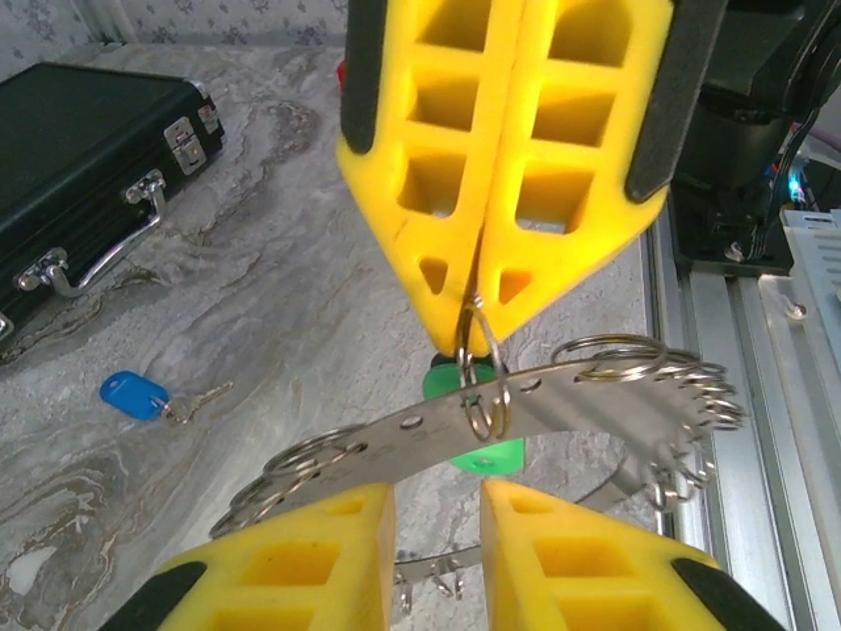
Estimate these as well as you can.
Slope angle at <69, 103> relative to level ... 1 degree
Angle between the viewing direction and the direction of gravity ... 41 degrees
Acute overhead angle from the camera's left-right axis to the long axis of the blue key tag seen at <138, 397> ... 27 degrees
